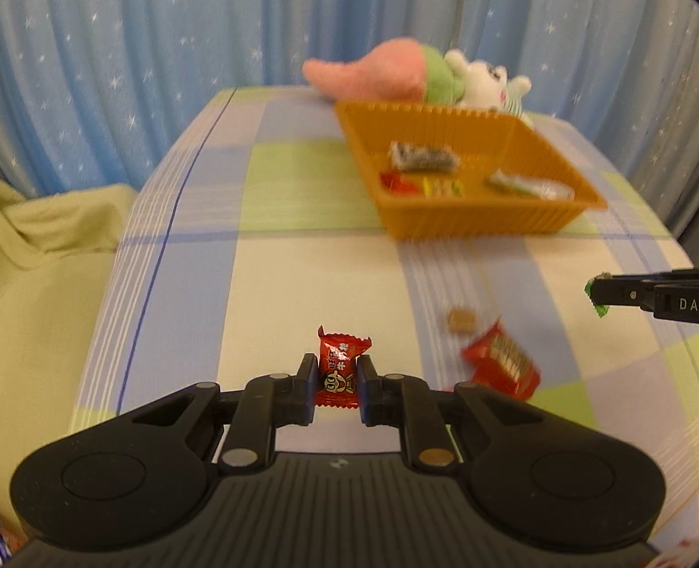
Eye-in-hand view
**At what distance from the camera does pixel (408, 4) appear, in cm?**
Approximately 47.4 centimeters.

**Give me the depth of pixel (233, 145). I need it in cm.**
Approximately 41.0 centimeters.

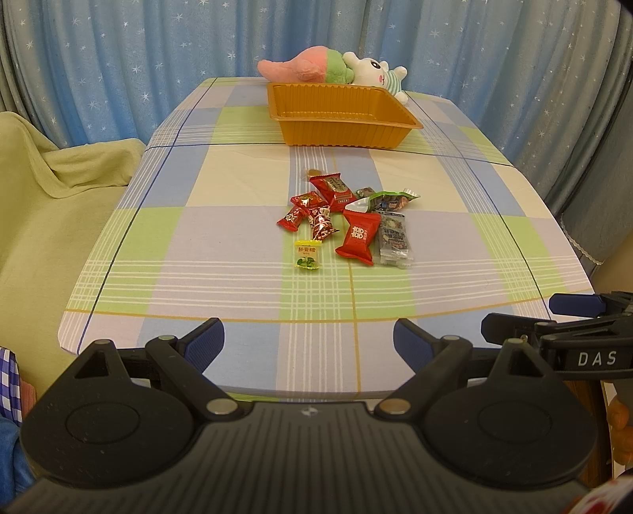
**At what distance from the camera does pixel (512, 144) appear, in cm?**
Approximately 101.6 centimeters.

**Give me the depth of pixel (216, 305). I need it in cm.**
Approximately 30.1 centimeters.

